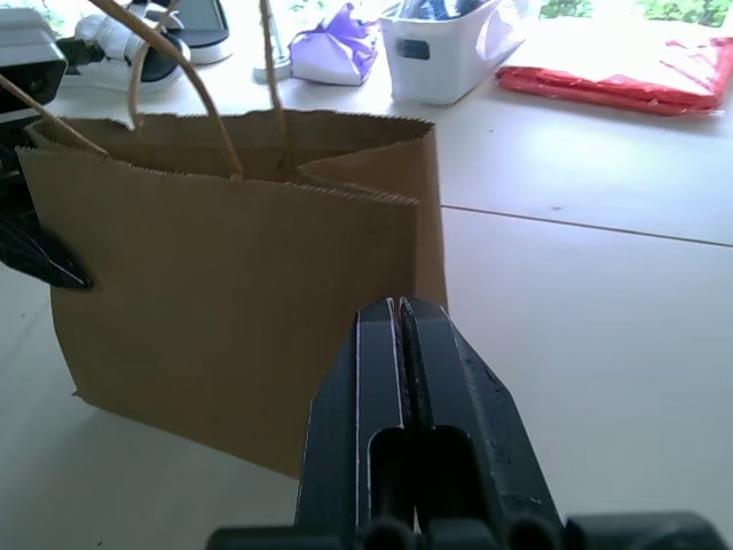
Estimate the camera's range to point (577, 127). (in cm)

42.3 cm

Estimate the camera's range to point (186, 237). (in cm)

15.7 cm

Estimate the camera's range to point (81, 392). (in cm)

24.6 cm

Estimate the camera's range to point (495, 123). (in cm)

44.6 cm

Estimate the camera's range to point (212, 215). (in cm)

14.8 cm

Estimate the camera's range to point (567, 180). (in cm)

36.6 cm

